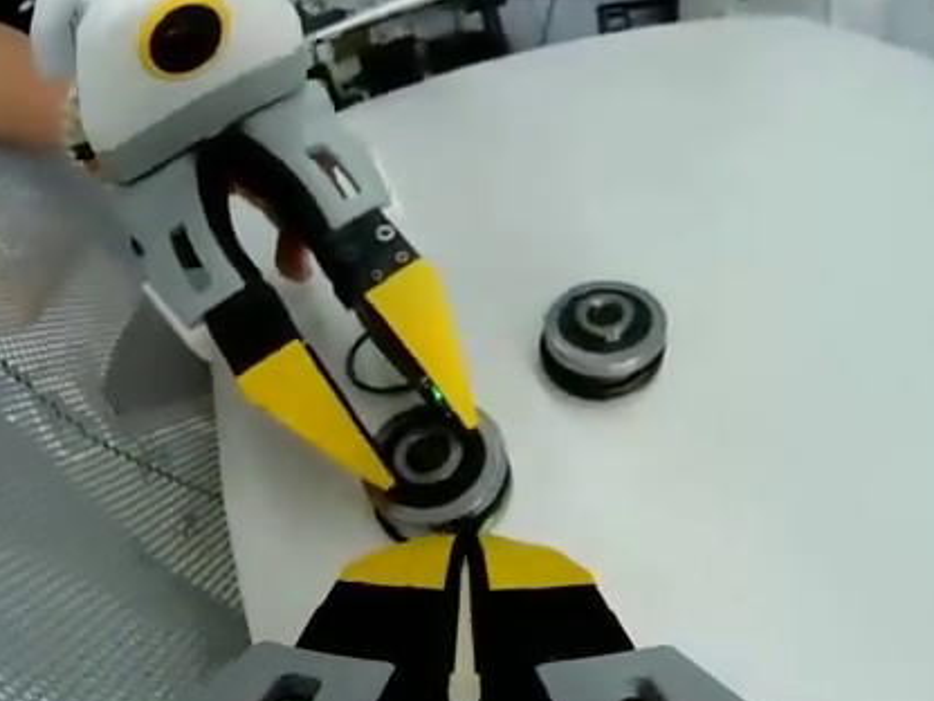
<question>Check whether the width of the wheel is under 10 cm.</question>
<answer>Yes.</answer>
